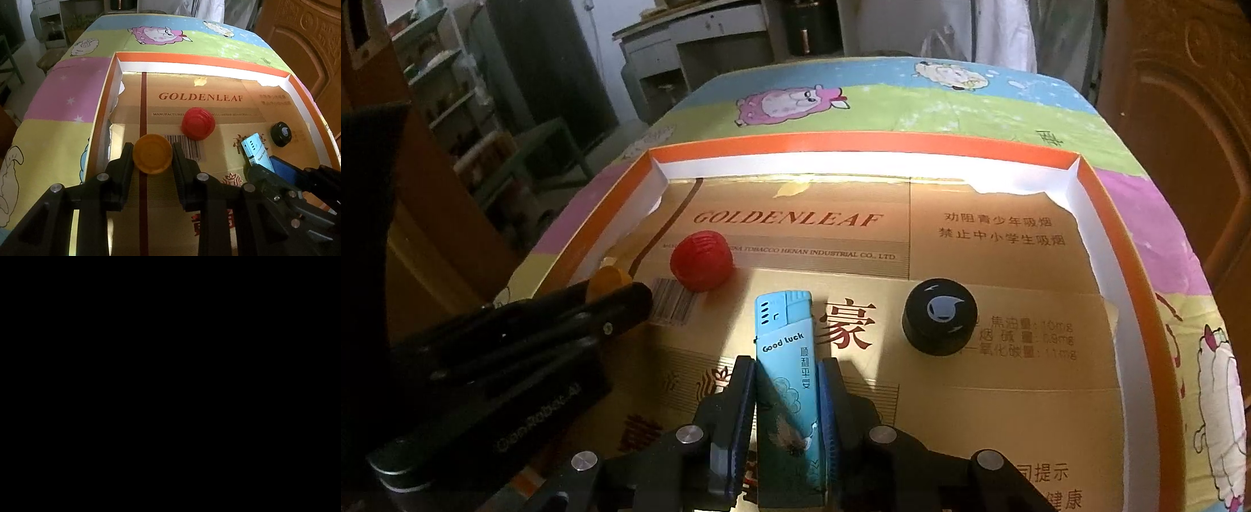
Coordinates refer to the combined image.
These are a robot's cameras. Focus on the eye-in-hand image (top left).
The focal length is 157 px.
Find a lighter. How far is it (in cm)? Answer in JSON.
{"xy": [256, 151], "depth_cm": 11.7}
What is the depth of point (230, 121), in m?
0.156
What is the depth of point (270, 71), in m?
0.200
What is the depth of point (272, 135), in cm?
14.1
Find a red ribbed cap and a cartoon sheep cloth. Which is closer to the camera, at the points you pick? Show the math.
Red ribbed cap: pixel (198, 123), depth: about 13.5 cm
Cartoon sheep cloth: pixel (63, 94), depth: about 17.4 cm
Depths: 13.5 < 17.4
Closer to the camera: red ribbed cap
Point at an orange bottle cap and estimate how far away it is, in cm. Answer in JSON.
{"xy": [153, 154], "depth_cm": 10.8}
